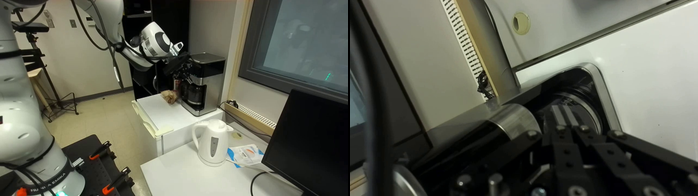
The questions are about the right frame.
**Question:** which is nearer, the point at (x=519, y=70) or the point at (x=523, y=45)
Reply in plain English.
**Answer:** Looking at the point at (x=519, y=70) and the point at (x=523, y=45), the camera sits closer to the point at (x=519, y=70).

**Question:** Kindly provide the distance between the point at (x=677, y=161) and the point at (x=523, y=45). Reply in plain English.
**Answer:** The Euclidean distance from the point at (x=677, y=161) to the point at (x=523, y=45) measures 61.5 centimetres.

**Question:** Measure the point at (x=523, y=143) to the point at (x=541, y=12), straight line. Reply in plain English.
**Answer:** distance from the point at (x=523, y=143) to the point at (x=541, y=12) is roughly 57.0 centimetres

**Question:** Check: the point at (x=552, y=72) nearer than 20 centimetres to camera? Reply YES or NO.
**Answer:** NO.

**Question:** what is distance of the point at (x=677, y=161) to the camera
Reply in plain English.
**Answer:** Along the camera's viewing axis, the point at (x=677, y=161) is 9.9 centimetres out.

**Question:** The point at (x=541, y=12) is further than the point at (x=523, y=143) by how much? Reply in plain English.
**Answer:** The camera's distance to the point at (x=541, y=12) is greater than its distance to the point at (x=523, y=143) by 49.1 centimetres.

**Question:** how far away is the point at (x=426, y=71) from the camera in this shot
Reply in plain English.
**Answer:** The depth of the point at (x=426, y=71) is 53.3 centimetres.

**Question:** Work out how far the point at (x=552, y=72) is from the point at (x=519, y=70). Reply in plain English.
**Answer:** As the crow flies, the point at (x=552, y=72) to the point at (x=519, y=70) is 10.8 centimetres.

